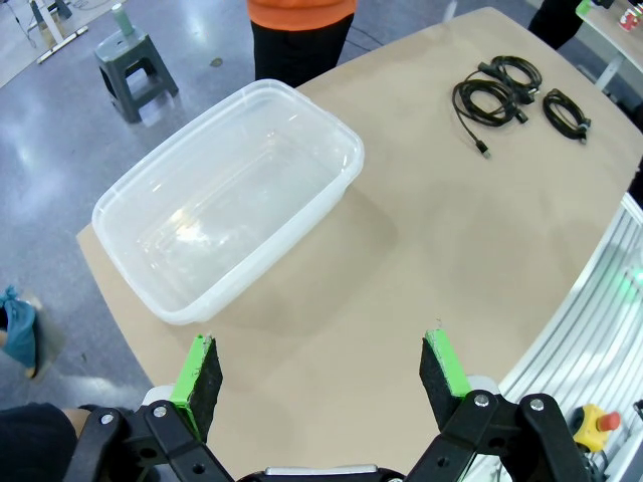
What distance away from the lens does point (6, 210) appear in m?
1.545

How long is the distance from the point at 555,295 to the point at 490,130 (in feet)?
1.087

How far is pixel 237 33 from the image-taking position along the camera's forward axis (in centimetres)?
202.0

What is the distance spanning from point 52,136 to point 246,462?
7.393 ft

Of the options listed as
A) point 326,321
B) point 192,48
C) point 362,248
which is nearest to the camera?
point 326,321

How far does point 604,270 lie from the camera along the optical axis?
2.225 feet

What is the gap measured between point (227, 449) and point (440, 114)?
655 mm

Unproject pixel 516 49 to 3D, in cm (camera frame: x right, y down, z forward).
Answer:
(50.6, -51.0, 74.4)

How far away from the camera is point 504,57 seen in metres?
0.710

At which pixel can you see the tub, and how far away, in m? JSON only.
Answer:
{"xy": [347, 141], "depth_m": 0.467}

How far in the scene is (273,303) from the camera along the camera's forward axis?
490 mm

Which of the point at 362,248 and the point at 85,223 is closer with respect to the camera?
the point at 362,248

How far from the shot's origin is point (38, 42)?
2.043m

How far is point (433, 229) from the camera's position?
53.9 centimetres

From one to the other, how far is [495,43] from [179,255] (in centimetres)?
86.7

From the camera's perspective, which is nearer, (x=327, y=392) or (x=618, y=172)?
(x=327, y=392)

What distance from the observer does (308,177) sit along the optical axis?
55.6cm

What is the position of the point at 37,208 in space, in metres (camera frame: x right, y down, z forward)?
(-1.530, -0.215, 1.552)
